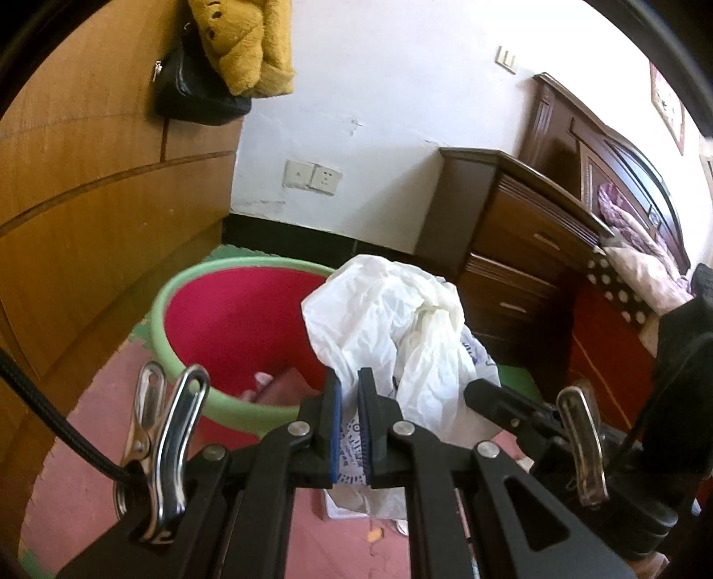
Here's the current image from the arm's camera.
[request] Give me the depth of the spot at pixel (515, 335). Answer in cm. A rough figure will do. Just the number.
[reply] 66
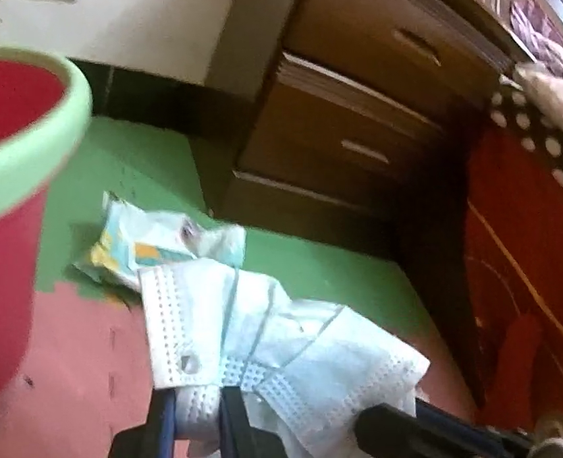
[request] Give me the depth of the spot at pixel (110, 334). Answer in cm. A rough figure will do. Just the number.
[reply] 38
